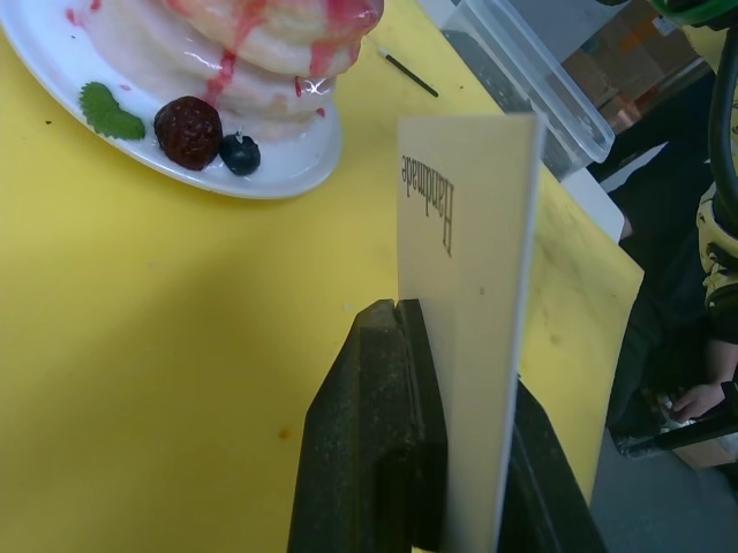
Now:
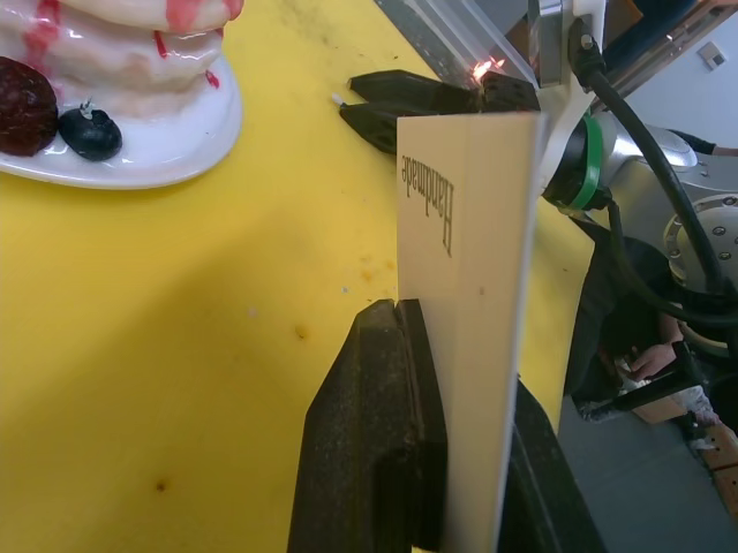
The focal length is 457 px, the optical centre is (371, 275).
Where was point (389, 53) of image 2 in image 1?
[456, 84]
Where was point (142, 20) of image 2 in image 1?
[292, 69]
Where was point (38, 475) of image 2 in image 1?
[206, 412]
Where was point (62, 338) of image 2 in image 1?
[217, 312]
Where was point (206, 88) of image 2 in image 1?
[317, 118]
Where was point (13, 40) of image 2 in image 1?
[199, 83]
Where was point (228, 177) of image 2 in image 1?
[328, 193]
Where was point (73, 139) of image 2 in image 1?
[228, 158]
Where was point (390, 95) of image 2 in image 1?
hidden
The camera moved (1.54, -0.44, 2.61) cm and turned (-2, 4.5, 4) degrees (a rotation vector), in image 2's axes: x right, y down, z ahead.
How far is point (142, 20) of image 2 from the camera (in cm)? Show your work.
Same point in image 1: (292, 69)
Lens distortion: small
With the camera's turn undone = (292, 69) rotated by (2, -4.5, -4) degrees = (237, 53)
Disparity in x = 237 - 142 = 95 px
Pixels from centre = 237 - 371 = -134 px
Depth = (focal length * move right - pixels from centre * move ahead) / disparity = (457 * 1.54 - (-134) * 2.61) / 95 = (703.78 - (-349.74)) / 95 = 1053.52 / 95 = 11.1 cm
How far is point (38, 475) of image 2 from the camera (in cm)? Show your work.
Same point in image 1: (206, 412)
Lens distortion: small
With the camera's turn undone = (206, 412) rotated by (2, -4.5, -4) degrees = (176, 411)
Disparity in x = 176 - 38 = 138 px
Pixels from centre = 176 - 371 = -195 px
Depth = (focal length * move right - pixels from centre * move ahead) / disparity = (457 * 1.54 - (-195) * 2.61) / 138 = (703.78 - (-508.95)) / 138 = 1212.73 / 138 = 8.8 cm
